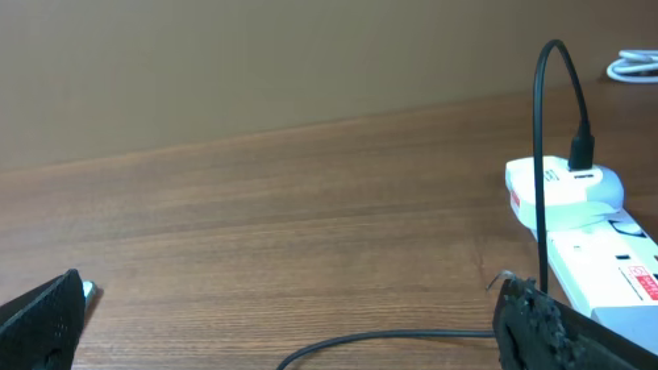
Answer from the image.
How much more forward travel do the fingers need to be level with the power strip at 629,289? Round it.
Roughly 12 centimeters.
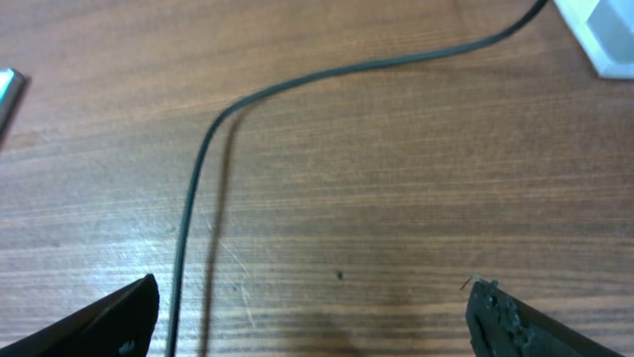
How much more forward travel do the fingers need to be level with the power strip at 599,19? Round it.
Roughly 10 centimeters.
